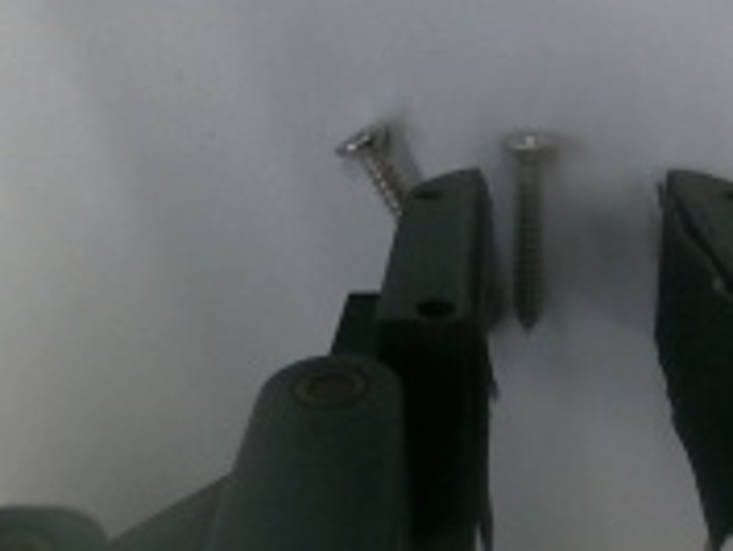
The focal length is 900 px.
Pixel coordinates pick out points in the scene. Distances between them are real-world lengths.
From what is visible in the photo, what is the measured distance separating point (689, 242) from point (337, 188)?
47mm

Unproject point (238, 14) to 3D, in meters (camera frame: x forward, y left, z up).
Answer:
(0.109, 0.015, 0.031)

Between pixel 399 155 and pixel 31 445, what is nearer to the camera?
pixel 399 155

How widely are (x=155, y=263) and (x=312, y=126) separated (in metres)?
0.03

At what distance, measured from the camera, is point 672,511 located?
0.12 metres

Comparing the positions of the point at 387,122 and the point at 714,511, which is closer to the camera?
the point at 714,511

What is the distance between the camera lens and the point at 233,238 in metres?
0.12

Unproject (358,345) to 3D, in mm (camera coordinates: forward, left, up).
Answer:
(81, 0, -6)

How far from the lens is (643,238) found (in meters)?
0.11

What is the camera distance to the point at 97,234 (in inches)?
4.77

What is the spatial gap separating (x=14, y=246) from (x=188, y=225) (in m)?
0.02

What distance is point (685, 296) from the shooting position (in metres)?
0.08

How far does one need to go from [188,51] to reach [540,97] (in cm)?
4.3

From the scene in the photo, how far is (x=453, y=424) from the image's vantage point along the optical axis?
0.237ft

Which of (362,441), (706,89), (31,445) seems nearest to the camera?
(362,441)

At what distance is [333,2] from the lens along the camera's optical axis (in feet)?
0.35

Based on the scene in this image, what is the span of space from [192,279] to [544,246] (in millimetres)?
45

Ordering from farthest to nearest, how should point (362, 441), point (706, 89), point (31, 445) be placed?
point (31, 445), point (706, 89), point (362, 441)

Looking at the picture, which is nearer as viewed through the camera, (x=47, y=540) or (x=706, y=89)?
(x=47, y=540)

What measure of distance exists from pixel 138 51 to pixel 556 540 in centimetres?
8.2

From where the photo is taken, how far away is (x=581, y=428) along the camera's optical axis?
0.12 metres

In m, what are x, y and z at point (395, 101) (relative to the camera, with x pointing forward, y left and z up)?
(0.108, -0.004, 0.021)

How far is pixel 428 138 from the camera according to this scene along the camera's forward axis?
10.8cm
